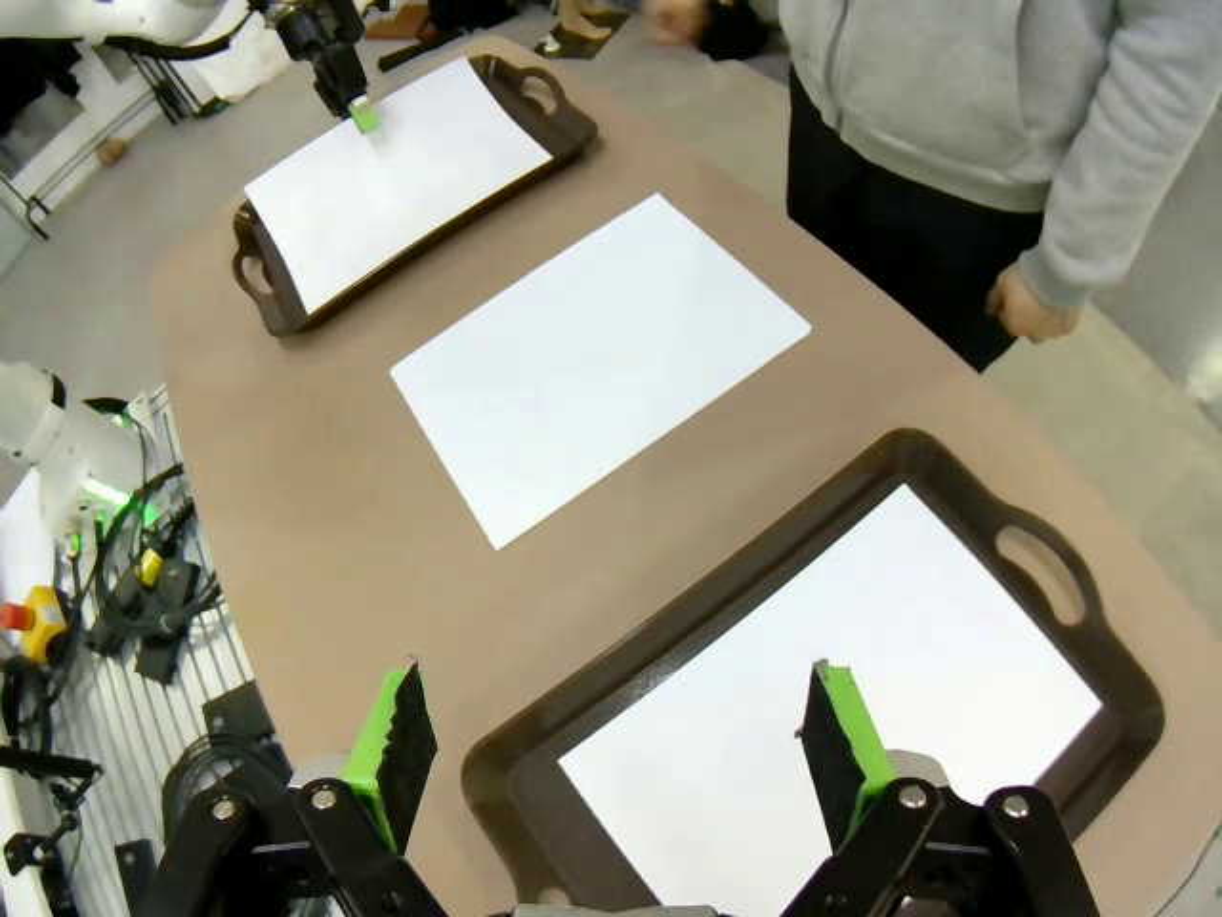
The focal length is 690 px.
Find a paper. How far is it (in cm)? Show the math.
Pixel: (642, 323)
Opposite edges: (443, 459), (733, 260)
Span in pixels = √((733 − 443)² + (459 − 260)²) = 352 px
Actual span ≈ 29.4 cm
Depth = focal length × actual span ÷ span in pixels = 690 × 29.4 ÷ 352 = 57.6 cm
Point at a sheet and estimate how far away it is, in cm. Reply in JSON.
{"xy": [358, 195], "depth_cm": 70.8}
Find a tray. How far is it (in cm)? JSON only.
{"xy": [554, 845], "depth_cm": 39.5}
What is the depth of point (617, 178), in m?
0.64
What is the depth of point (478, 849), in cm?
40.8
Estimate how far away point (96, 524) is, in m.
0.72
